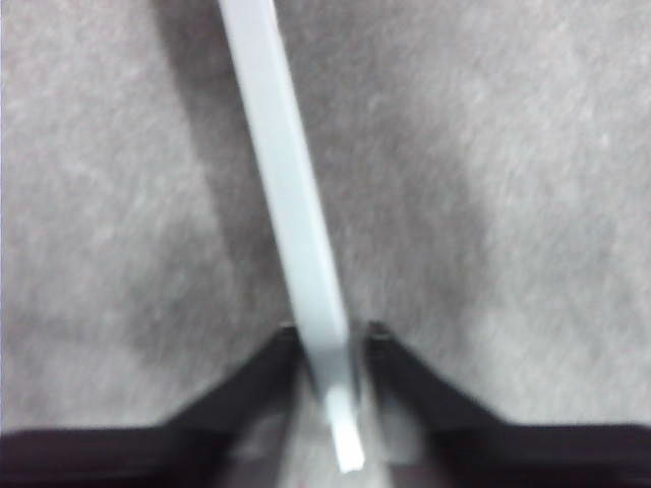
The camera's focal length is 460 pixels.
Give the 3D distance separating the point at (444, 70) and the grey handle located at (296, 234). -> That's roughly 69 mm.
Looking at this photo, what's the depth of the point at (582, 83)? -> Roughly 138 mm.
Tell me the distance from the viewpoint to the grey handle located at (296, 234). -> Looks like 113 mm.
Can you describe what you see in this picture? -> A long, pale grey rod with a narrower tip runs between two blurry dark gripper fingers, with a speckled grey surface behind it.
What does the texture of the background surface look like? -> It is mottled and speckled in shades of grey.
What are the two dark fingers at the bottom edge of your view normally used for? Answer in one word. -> Gripping
